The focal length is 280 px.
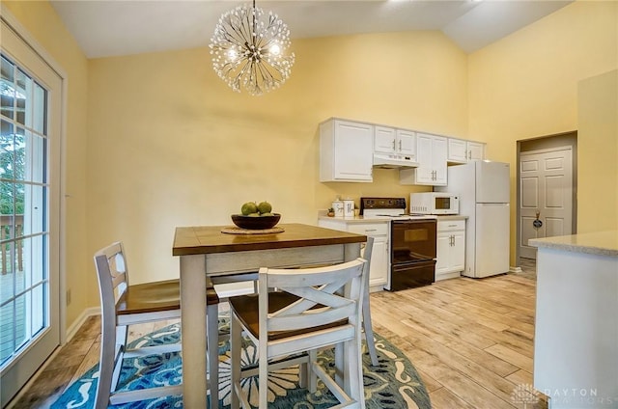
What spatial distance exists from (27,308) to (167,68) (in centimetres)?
236

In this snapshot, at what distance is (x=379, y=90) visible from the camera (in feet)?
13.3

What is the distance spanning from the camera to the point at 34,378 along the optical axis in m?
1.68

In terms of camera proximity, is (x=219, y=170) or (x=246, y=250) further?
(x=219, y=170)

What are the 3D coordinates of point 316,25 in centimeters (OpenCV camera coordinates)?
(9, -212, 329)

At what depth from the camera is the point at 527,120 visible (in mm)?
4207

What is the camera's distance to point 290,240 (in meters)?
1.36

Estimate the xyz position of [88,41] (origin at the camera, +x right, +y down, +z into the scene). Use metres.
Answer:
(-1.86, -1.37, 2.34)

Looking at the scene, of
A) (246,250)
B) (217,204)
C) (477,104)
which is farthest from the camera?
(477,104)

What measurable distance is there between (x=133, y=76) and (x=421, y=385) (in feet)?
11.5

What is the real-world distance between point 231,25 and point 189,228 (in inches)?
57.8

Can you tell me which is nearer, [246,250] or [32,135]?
[246,250]

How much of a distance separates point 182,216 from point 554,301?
303 centimetres

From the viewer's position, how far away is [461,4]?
378 centimetres

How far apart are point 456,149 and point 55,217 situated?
4.80 metres

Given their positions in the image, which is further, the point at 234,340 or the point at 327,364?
the point at 327,364

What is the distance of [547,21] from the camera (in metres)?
3.96

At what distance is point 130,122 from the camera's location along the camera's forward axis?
2740 mm

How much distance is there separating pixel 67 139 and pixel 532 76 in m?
5.74

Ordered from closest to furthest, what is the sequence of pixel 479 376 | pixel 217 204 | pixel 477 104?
pixel 479 376, pixel 217 204, pixel 477 104

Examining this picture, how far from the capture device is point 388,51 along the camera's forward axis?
4.11 meters

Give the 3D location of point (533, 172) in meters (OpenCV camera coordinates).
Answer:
(4.17, -0.60, 5.17)

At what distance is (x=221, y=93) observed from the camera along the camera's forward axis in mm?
3080
